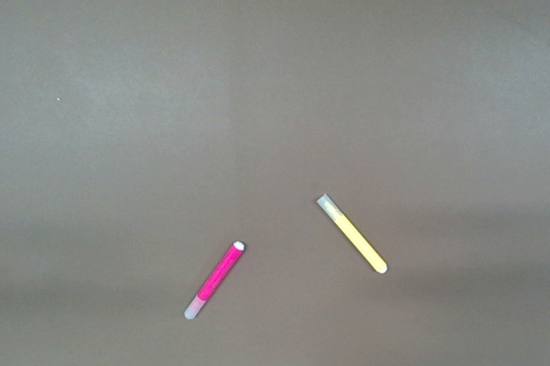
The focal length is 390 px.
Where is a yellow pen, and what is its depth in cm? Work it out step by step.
Pixel: (351, 233)
Edges: (320, 196), (385, 272)
Apparent span = sqrt((385 - 320)^2 + (272 - 196)^2) = 100 px
Actual span ≈ 13.5 cm
Distance = focal length * actual span / apparent span = 390 * 13.5 / 100 = 52.6 cm
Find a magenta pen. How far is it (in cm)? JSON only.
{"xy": [214, 280], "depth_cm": 53.7}
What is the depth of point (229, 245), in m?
0.530
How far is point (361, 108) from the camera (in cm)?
48.5
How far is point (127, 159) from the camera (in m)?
0.502
